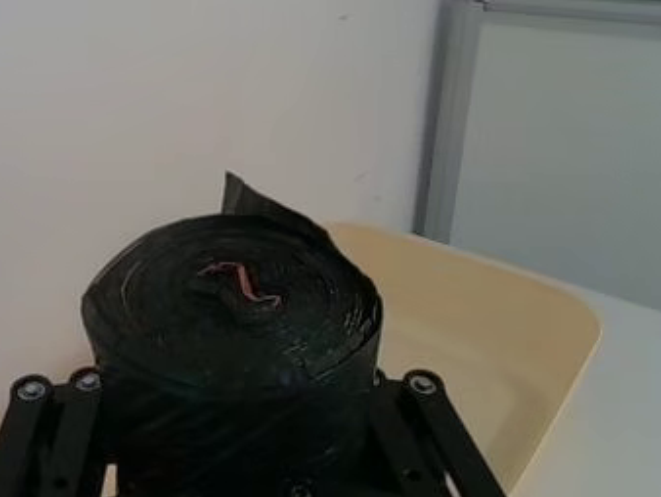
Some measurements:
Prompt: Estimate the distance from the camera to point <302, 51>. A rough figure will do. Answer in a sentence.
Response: Its depth is about 657 millimeters.

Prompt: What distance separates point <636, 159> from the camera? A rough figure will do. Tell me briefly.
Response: About 965 millimeters from the camera.

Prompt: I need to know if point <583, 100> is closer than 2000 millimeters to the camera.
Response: yes

